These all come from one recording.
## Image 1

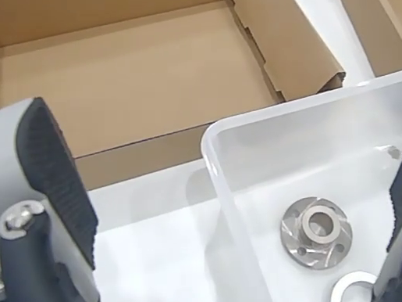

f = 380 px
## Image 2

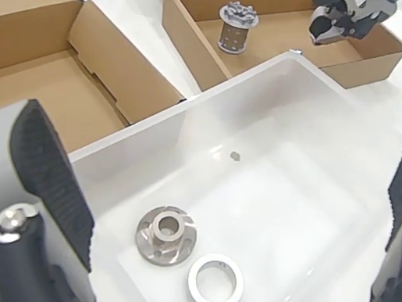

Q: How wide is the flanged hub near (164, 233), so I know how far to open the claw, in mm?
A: 57
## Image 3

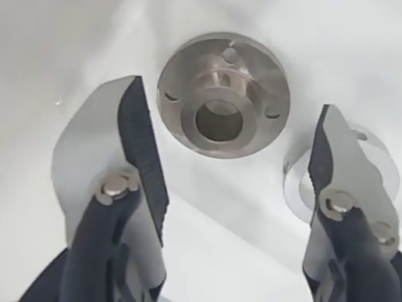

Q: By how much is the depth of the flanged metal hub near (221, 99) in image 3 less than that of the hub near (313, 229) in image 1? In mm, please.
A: 152
